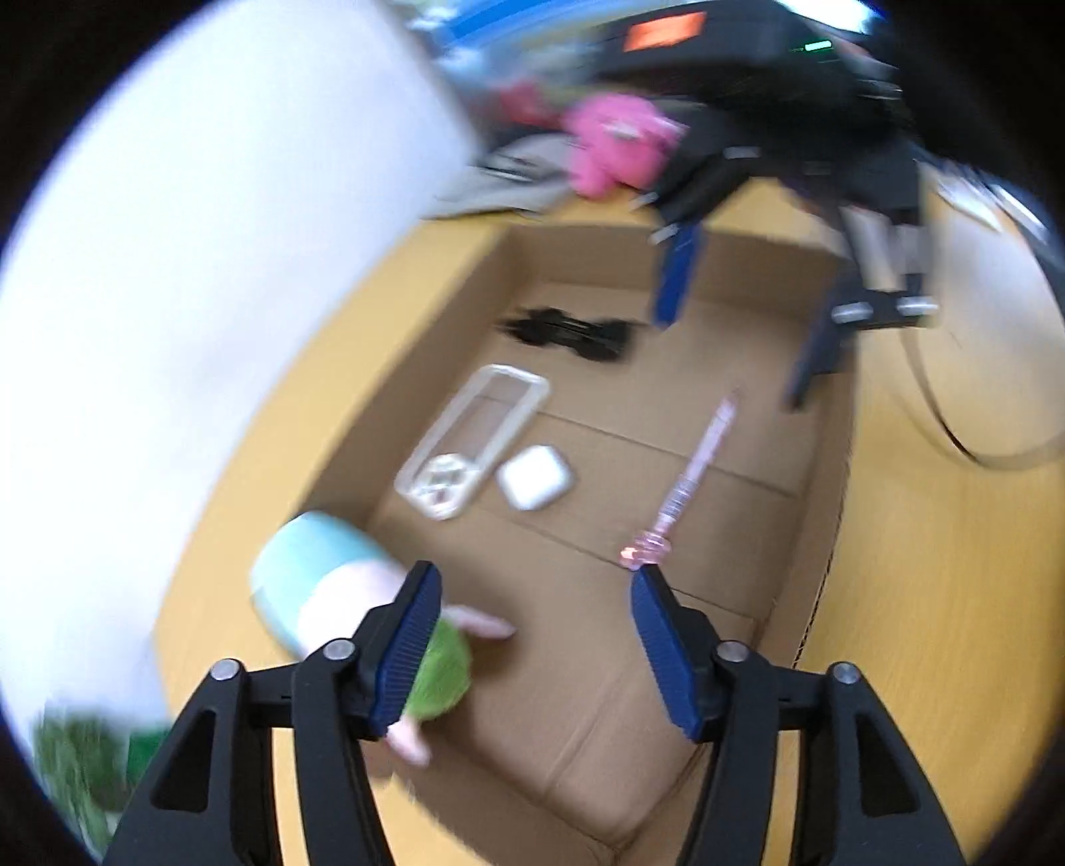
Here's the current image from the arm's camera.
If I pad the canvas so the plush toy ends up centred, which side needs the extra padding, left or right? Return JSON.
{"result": "left"}
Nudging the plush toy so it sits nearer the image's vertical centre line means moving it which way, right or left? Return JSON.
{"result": "right"}
